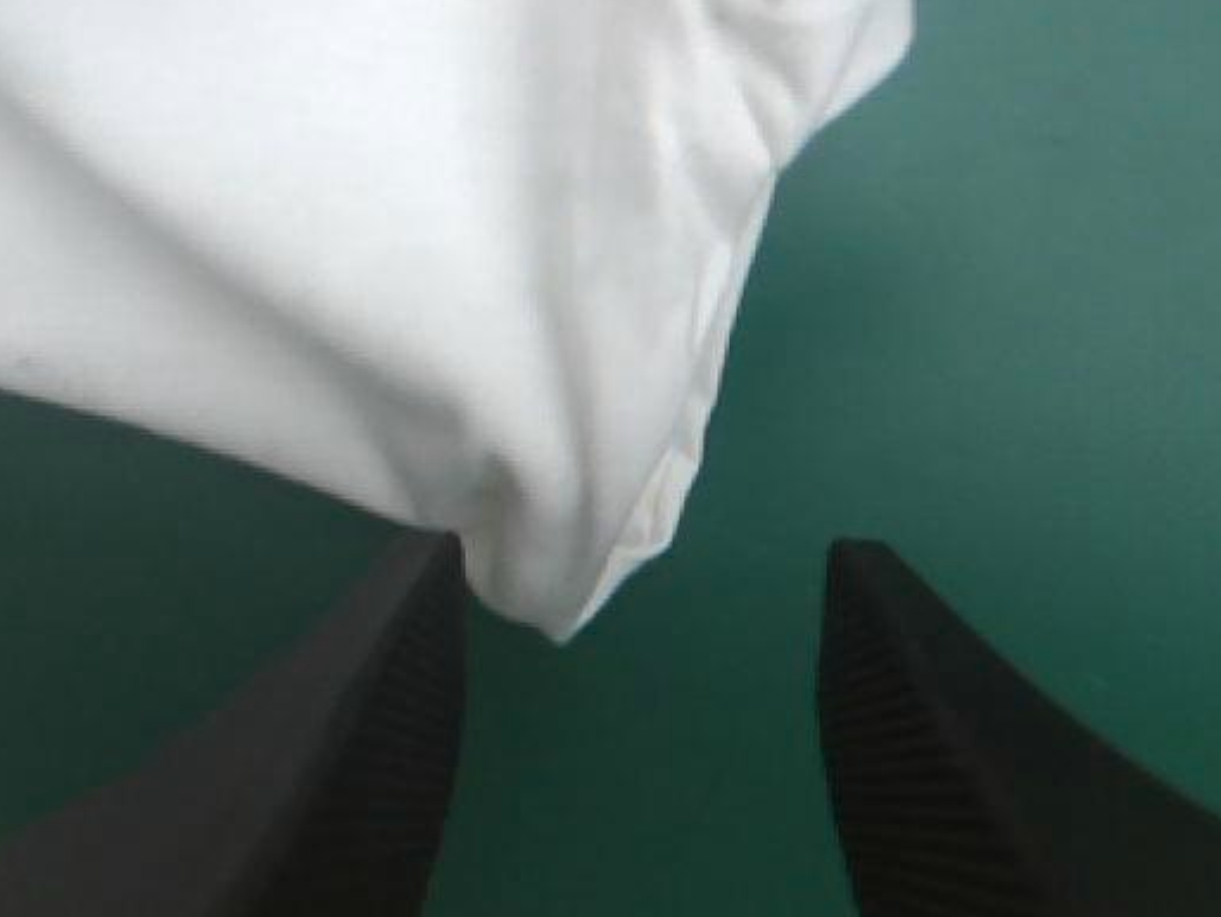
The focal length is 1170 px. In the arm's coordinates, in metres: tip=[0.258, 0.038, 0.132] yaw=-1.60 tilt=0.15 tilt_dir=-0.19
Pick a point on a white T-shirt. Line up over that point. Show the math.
White T-shirt: at (336, 141)
Spot straight below the gripper: (635, 507)
Error right in the image: about -0.039 m
Error up in the image: about 0.045 m
Image right, in the arm's axes = (cos(yaw), sin(yaw)) = (cos(-1.60), sin(-1.60)) = (-0.029, -1.000)
Image up, in the arm's axes = (-sin(yaw), cos(yaw)) = (1.000, -0.029)
Move = error right * image right + error up * image up = -0.039 * (-0.029, -1.000) + 0.045 * (1.000, -0.029) = (0.046, 0.038) m
Target = tip + move = (0.258, 0.038) + (0.046, 0.038) = (0.304, 0.076) m
Length of the move = sqrt(0.046^2 + 0.038^2) = 0.060 m
Lined up before the move (within 0.02 m)? 0.060 >= 0.02, so no
